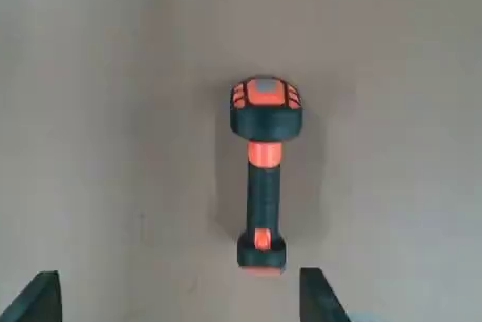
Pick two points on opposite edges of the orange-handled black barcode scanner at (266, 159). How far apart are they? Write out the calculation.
Actual size ≈ 19.1 cm
Edges: (266, 76), (266, 273)
Size in the image = 273 - 76 = 197 px
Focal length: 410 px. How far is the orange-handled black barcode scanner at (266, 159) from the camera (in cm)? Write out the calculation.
Distance = focal length * actual size / size in the image = 410 * 19.1 / 197 = 39.8 cm
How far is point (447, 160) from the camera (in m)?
0.432
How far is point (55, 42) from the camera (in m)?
0.484
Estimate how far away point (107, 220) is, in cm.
47.8
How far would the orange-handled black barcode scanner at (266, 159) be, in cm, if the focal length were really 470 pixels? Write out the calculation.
Distance = focal length * actual size / size in the image = 470 * 19.1 / 197 = 45.6 cm
